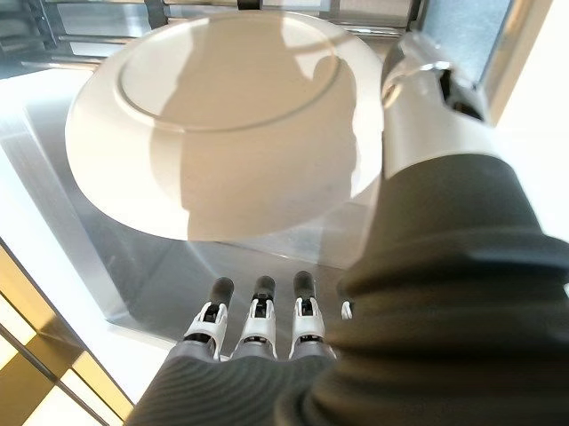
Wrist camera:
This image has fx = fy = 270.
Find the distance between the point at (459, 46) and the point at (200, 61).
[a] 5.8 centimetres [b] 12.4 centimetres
b
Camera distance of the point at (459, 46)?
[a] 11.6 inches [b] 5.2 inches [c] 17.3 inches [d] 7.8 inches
b
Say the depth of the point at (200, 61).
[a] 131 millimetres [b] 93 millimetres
a
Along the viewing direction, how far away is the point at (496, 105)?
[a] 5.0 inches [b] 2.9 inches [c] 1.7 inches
a
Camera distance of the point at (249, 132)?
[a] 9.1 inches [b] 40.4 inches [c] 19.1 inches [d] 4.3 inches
d
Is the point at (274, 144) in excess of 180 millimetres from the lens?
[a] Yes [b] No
b
